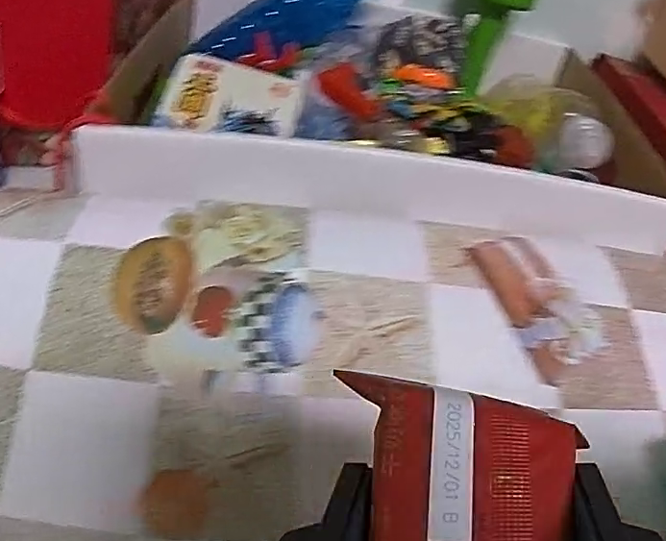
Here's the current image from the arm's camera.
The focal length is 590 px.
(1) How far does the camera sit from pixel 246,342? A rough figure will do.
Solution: I'd say 261 mm.
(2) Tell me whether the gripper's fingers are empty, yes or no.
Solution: No, the gripper is holding something.
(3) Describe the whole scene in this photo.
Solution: A gripper with dark fingers holds a shiny red packet over a surface covered with a checkered, printed tablecloth. Behind it is an open box with a white front edge, filled with a jumble of colorful items. Parts of other red objects show at the upper left and upper right.
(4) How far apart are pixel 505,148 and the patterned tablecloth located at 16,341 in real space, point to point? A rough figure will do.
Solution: approx 392 mm
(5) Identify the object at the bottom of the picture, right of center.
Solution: It is a red packet with a white stripe down it.
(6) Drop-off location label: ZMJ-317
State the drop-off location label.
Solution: The drop-off location label is ZMJ-317.
